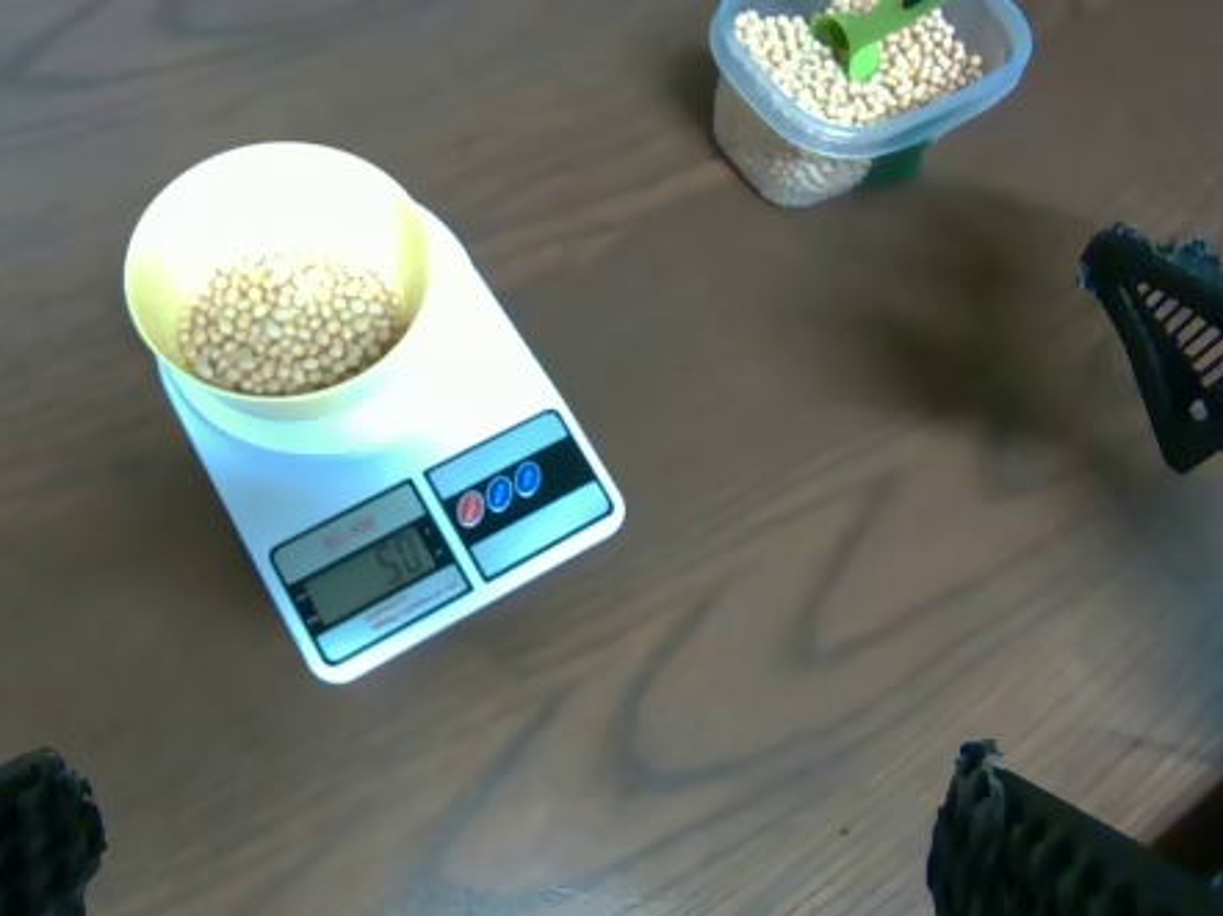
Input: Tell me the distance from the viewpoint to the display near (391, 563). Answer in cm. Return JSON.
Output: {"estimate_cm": 37.3}
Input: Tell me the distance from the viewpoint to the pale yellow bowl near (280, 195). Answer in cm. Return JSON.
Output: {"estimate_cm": 37.8}
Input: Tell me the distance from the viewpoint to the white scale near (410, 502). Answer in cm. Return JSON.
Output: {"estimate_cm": 38.1}
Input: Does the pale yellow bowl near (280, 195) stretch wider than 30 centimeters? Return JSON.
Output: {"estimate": false}
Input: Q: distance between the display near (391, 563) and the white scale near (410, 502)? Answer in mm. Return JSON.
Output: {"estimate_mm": 27}
